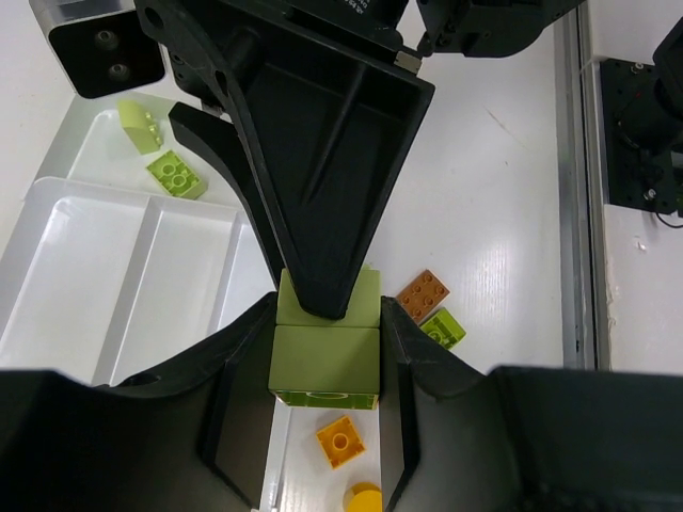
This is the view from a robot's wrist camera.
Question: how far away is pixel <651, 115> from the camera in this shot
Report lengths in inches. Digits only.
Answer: 17.0

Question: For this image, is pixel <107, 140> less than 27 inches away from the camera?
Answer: Yep

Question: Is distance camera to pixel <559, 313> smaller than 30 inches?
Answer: Yep

